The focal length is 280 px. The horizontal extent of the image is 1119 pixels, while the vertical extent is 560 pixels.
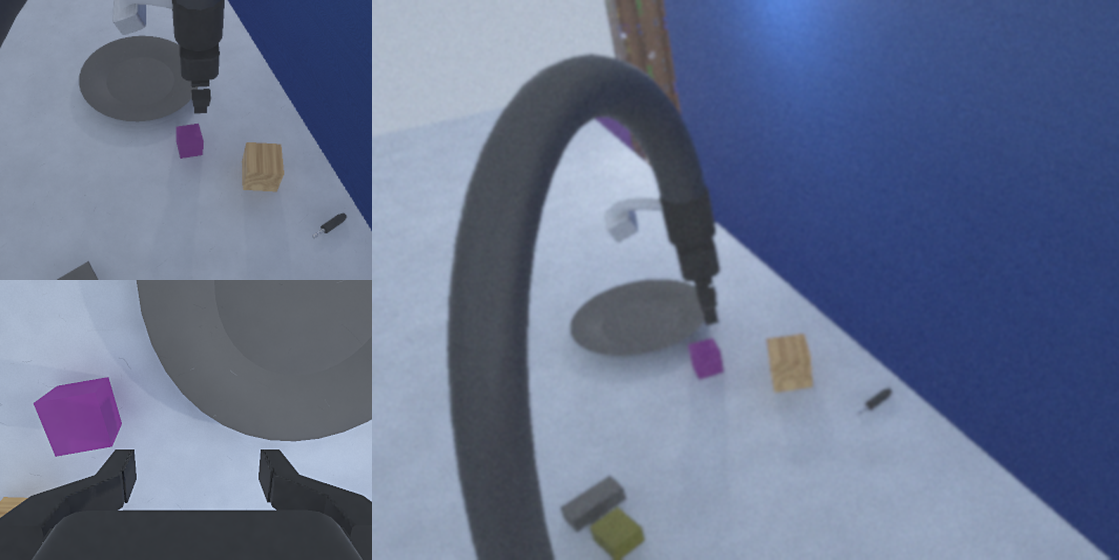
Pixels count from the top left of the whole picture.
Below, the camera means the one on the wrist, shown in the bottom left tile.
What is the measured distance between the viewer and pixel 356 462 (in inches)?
8.10

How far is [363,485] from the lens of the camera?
8.44 inches

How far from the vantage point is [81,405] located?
0.486 ft

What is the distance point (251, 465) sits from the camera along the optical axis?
0.667ft

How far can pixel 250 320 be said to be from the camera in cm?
16.1

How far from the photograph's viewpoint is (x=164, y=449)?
0.196 m

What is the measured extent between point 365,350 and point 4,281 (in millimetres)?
207

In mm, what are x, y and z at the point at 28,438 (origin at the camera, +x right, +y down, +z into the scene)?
(-101, 12, 189)

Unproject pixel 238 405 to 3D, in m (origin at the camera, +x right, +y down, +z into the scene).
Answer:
(0.033, -0.009, 0.171)

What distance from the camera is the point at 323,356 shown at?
0.558 feet

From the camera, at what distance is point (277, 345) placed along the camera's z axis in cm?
16.7

